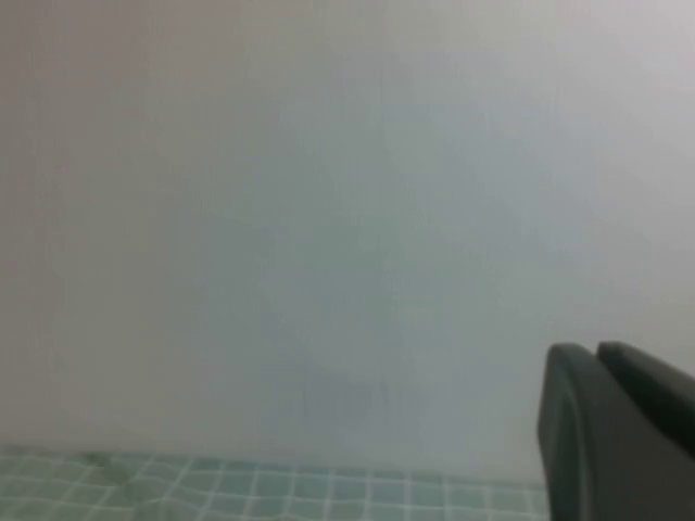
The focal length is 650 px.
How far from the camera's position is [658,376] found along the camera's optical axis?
93 millimetres

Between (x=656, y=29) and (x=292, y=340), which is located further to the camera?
(x=292, y=340)

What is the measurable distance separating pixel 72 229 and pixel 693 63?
576 mm

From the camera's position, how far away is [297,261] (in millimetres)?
629

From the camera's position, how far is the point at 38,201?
64.6cm

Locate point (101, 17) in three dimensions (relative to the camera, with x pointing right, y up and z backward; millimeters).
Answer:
(-209, 221, -583)

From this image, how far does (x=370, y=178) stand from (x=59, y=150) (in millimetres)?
297

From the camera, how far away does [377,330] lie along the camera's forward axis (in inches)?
25.20

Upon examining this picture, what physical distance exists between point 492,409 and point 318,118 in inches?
12.91

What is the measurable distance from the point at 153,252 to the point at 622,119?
1.454 feet

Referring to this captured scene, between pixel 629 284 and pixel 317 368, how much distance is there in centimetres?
30.3

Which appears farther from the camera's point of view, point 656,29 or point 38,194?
point 38,194

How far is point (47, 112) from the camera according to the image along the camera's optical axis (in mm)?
617

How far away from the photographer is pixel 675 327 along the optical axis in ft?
1.977

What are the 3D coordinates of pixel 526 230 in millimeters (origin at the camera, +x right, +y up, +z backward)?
(169, 34, -592)

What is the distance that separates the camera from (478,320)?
2.047ft

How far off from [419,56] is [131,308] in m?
0.372

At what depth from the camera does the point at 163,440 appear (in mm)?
713

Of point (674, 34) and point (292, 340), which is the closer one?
point (674, 34)

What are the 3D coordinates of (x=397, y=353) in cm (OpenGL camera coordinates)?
(5.8, -8.4, -64.5)

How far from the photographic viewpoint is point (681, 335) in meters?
0.604
